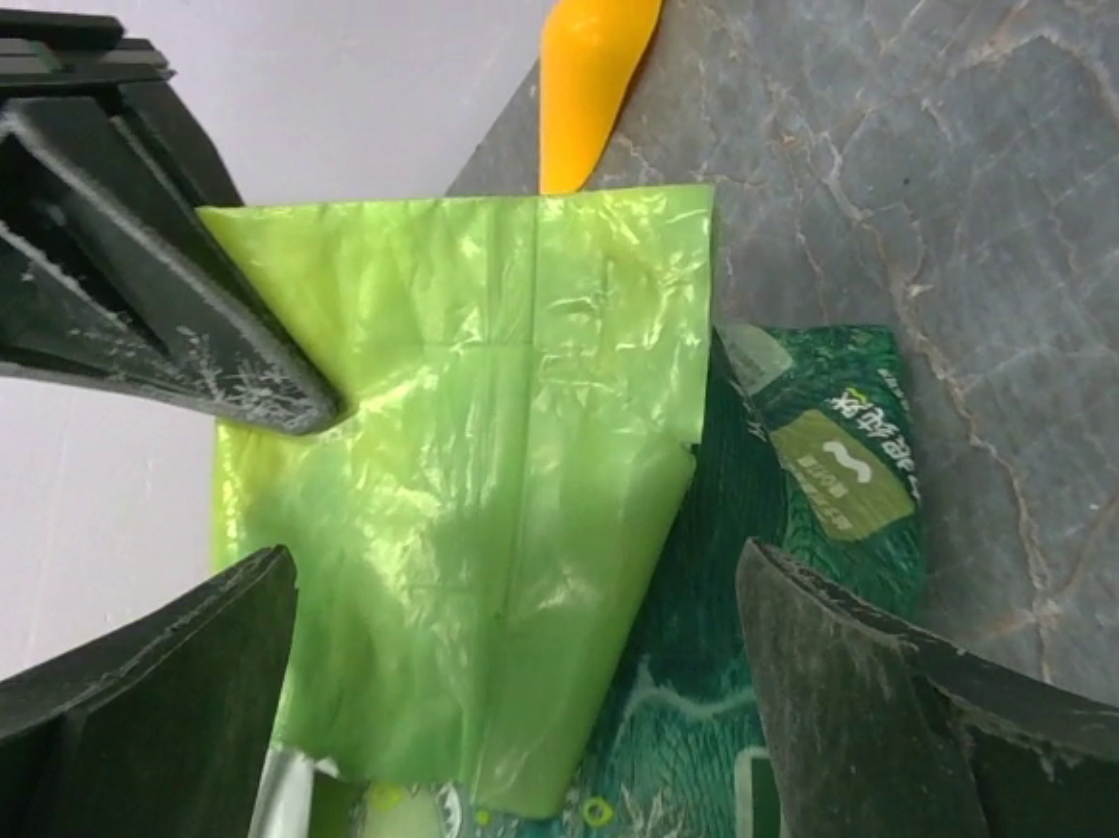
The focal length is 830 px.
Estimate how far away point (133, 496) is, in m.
0.667
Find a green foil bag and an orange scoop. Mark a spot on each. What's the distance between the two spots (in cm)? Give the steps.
Green foil bag: at (497, 320), depth ≈ 16.8 cm
Orange scoop: at (587, 75), depth ≈ 42.5 cm
Difference in the image plane ≈ 17.3 cm
Depth difference = 42.5 − 16.8 = 25.7 cm
Straight-line distance = √(difference in the image plane² + depth difference²) = √(17.3² + 25.7²) = 31.0 cm
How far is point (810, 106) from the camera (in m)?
0.312
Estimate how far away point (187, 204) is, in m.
0.172
